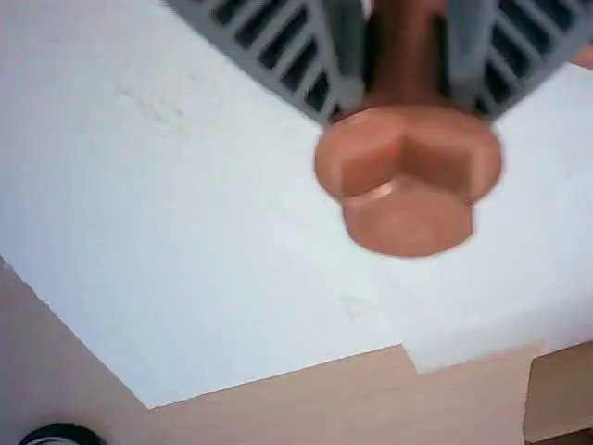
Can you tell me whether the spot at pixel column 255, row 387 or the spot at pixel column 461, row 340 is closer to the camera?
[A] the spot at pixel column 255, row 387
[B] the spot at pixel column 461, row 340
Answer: A
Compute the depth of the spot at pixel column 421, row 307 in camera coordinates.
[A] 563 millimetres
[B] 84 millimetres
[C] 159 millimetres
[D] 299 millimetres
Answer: D
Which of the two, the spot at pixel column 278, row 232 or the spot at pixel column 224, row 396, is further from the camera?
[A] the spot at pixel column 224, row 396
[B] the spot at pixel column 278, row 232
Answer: B
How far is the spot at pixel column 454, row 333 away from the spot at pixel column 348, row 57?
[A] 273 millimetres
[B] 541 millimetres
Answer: A
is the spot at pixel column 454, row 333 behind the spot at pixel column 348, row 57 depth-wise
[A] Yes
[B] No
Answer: A
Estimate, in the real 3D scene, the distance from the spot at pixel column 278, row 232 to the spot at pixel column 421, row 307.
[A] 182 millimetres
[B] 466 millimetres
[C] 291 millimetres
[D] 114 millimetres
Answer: D
